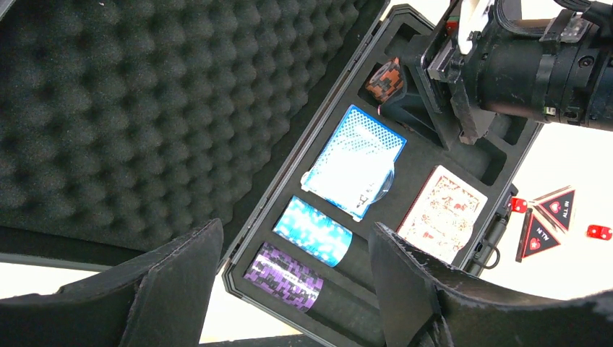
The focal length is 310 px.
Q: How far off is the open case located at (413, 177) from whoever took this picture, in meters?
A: Around 0.311 meters.
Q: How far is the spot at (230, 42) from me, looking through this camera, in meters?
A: Its depth is about 0.214 meters.
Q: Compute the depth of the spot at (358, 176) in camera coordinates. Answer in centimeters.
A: Around 29.1 centimeters.
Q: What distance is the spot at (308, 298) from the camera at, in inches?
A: Estimated at 11.2 inches.
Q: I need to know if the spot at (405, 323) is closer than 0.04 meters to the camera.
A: No
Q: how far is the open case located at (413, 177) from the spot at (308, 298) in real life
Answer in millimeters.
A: ~154 millimeters
